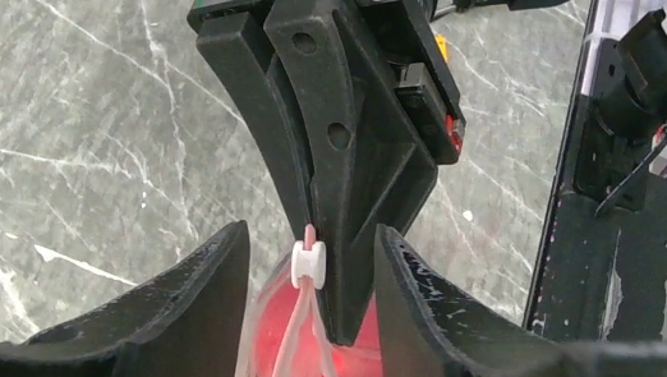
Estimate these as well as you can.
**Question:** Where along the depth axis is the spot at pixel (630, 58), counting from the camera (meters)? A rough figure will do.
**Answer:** 0.48 m

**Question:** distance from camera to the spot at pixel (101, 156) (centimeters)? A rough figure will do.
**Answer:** 53 cm

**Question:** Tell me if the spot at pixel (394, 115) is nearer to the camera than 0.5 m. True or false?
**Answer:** true

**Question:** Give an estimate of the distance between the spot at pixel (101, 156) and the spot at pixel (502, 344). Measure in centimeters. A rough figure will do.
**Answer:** 52 cm

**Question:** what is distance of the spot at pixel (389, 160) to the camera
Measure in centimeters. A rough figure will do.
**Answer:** 21 cm

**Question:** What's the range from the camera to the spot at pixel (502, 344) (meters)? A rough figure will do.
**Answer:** 0.07 m

